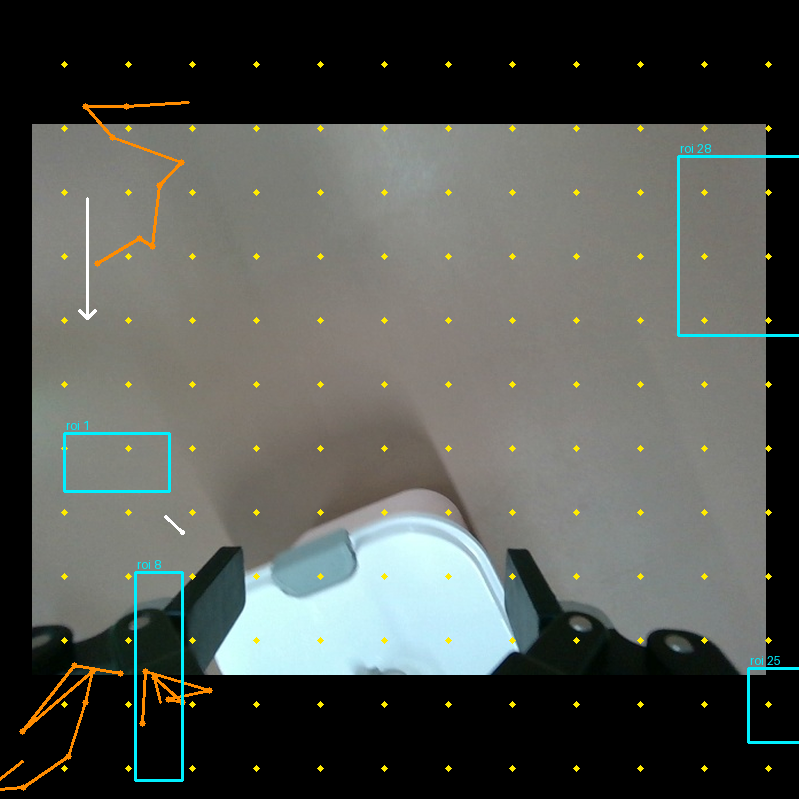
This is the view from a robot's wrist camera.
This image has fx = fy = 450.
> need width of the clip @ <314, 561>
The physical width of the clip @ <314, 561> comes out to 3.7 cm.
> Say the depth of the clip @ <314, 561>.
From the lens, the clip @ <314, 561> is about 32.3 cm away.
